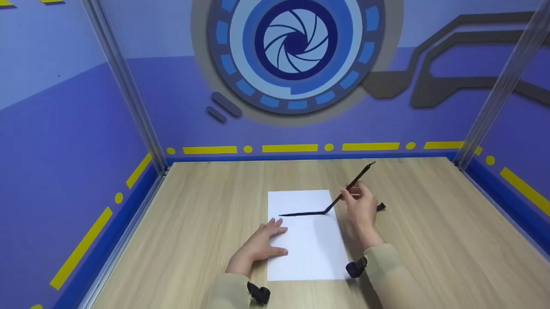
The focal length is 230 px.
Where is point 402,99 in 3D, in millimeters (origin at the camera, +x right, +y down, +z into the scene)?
(452, -176, 784)

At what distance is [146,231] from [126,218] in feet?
0.447

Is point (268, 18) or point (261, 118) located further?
point (261, 118)

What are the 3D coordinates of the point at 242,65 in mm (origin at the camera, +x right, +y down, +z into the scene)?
(-94, -269, 723)

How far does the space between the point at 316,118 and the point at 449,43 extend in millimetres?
443

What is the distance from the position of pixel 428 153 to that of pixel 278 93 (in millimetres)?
647

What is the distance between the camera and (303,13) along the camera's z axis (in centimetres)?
63.0

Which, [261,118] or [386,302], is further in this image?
[261,118]

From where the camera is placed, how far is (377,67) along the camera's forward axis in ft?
2.357

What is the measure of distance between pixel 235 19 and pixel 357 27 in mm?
348

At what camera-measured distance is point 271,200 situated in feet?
2.495

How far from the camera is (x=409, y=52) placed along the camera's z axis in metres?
0.687

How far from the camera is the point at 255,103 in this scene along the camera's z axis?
800mm

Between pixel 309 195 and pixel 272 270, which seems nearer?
pixel 272 270

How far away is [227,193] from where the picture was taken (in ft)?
2.609

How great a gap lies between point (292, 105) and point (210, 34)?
33.8cm

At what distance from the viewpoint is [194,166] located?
92.6 cm

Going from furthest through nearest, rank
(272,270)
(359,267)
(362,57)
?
(362,57), (272,270), (359,267)

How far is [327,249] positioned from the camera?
24.04 inches

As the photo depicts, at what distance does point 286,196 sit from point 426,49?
62.7 centimetres

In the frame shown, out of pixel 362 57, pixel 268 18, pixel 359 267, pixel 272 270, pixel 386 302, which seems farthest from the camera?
pixel 362 57

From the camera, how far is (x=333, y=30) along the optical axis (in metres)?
0.655

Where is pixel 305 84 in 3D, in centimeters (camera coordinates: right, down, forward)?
(11.2, -22.1, 75.9)
